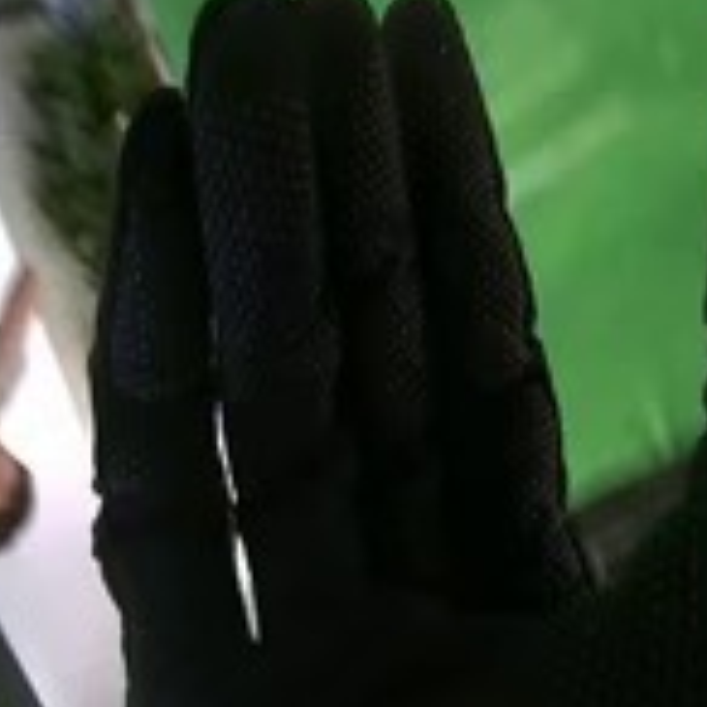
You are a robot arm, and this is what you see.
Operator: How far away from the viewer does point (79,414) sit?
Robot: 301.1cm
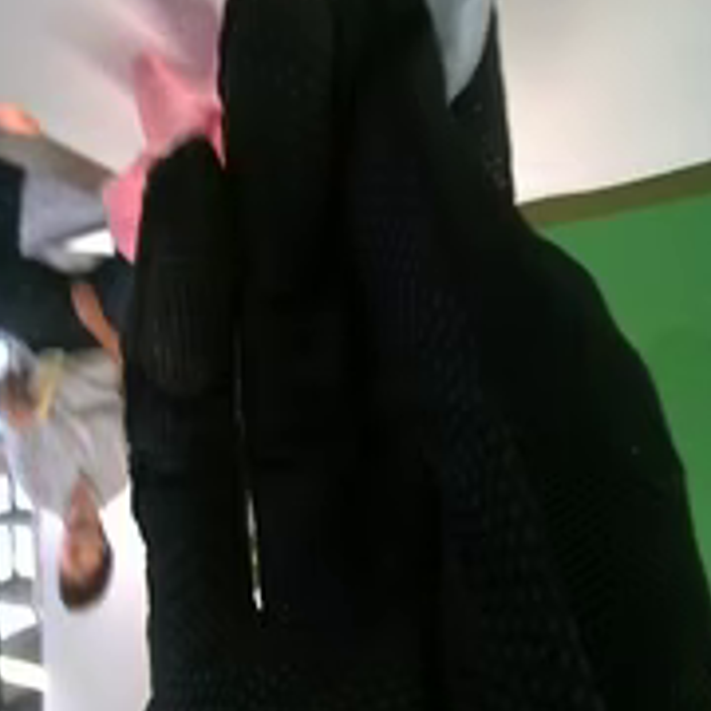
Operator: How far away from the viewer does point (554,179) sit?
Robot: 25.3cm
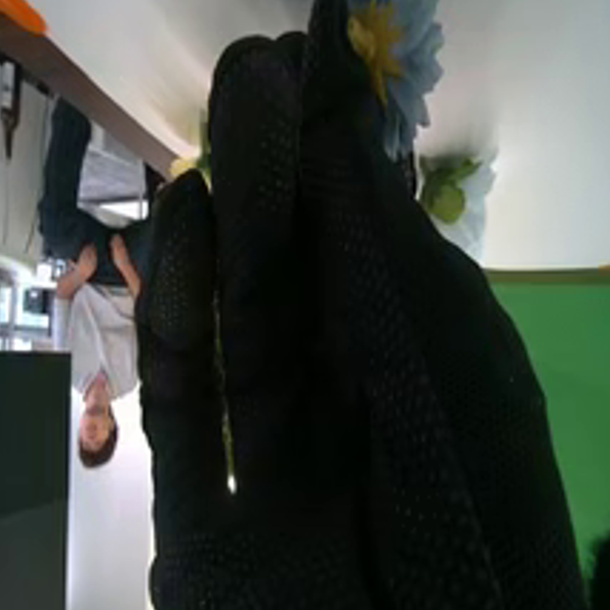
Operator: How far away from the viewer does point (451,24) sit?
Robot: 11.2cm
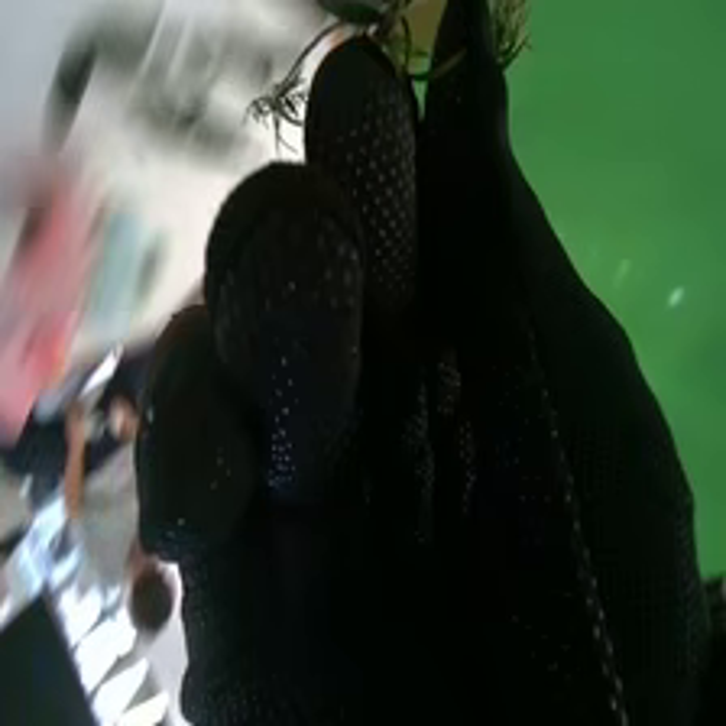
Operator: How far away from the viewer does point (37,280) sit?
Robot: 22.8cm
